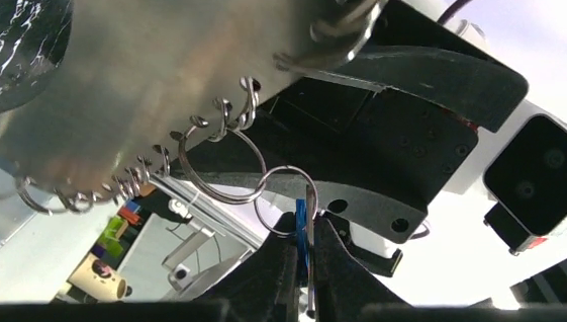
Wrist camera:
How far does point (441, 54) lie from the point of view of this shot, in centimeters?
14.7
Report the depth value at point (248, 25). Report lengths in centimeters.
11.6
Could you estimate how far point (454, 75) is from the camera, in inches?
6.0
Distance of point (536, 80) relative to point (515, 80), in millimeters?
684
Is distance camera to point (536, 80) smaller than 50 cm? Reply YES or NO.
NO
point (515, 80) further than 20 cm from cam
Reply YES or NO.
NO
